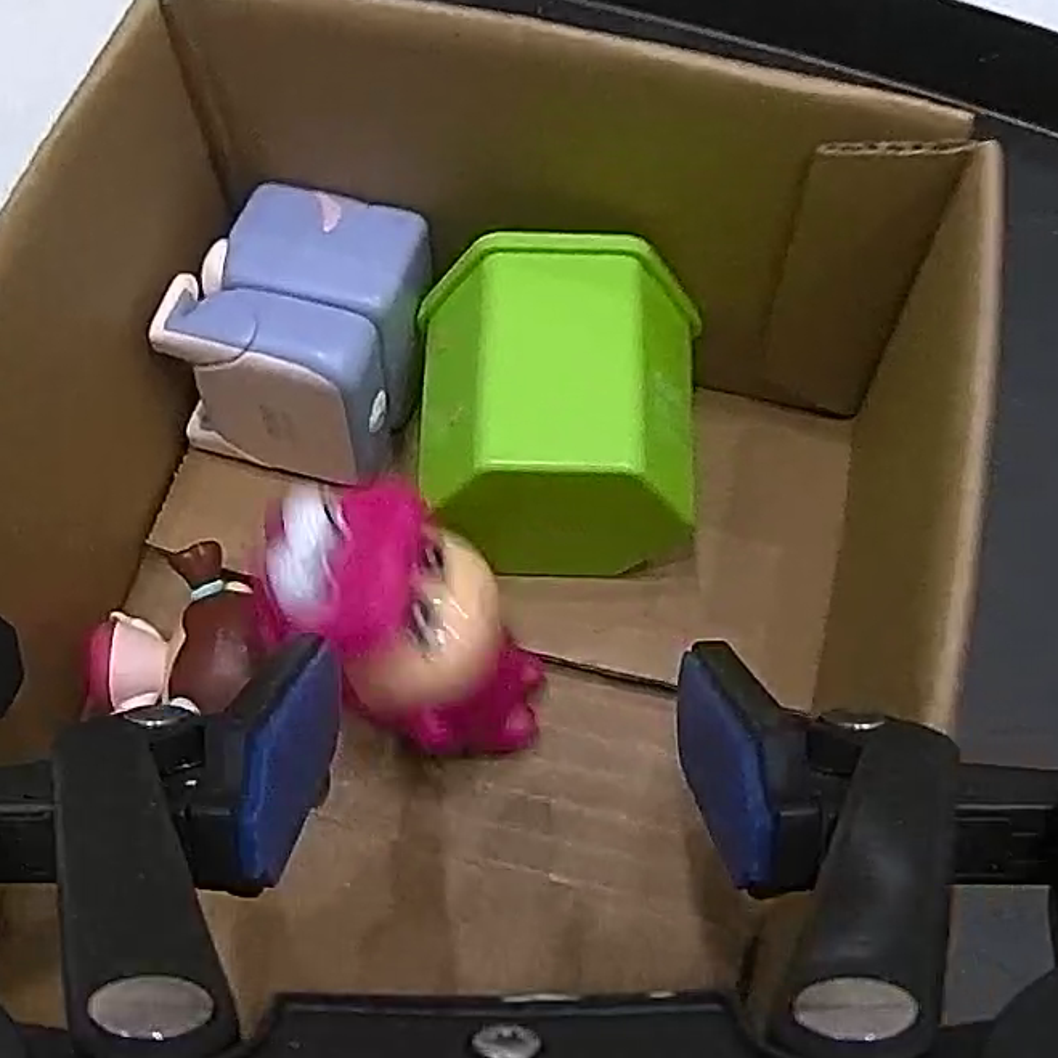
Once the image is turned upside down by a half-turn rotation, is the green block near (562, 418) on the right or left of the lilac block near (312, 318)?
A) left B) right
A
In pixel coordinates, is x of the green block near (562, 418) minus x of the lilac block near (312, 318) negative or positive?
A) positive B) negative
A
